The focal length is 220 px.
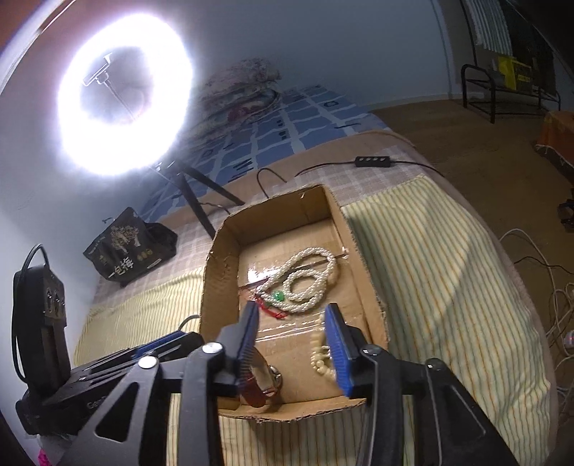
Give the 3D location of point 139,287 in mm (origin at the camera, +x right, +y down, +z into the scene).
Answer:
(-346, 88, 420)

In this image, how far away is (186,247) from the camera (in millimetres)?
438

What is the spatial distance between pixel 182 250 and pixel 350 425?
0.43 meters

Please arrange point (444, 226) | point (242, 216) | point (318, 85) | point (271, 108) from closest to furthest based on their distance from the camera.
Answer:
point (444, 226) → point (242, 216) → point (271, 108) → point (318, 85)

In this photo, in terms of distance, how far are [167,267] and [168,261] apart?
2.2 centimetres

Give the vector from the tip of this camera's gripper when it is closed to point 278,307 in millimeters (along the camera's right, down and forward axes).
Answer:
(-14, 33, 126)

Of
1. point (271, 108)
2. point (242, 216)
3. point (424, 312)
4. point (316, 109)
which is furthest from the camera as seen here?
point (271, 108)

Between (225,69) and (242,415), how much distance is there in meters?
1.15

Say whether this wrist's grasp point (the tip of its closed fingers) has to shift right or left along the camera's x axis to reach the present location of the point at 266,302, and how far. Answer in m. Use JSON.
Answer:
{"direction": "left", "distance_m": 0.030}

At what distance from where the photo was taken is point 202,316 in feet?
0.73

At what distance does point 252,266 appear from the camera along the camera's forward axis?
31.4cm

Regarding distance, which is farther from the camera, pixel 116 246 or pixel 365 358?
pixel 116 246

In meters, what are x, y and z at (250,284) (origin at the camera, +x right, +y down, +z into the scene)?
(-0.054, 0.048, 0.297)

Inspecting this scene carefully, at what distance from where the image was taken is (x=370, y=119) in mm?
539

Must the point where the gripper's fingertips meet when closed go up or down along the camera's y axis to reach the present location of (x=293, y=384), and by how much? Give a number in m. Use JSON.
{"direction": "down", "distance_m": 0.102}

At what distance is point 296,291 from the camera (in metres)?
0.27

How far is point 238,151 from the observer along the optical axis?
2.405 feet

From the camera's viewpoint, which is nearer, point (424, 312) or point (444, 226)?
point (424, 312)

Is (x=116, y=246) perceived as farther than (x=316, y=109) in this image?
No

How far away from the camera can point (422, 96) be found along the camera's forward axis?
1.21 m

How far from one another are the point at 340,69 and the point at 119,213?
157.9 cm

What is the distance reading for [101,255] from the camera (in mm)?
390

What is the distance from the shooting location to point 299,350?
218mm

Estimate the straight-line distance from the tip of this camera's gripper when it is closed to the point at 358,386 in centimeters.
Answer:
7.3

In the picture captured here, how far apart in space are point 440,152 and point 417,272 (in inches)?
38.46

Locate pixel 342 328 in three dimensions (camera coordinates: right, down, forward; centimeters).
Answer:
(2.3, 3.5, 9.1)

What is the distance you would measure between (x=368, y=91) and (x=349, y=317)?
1.68 metres
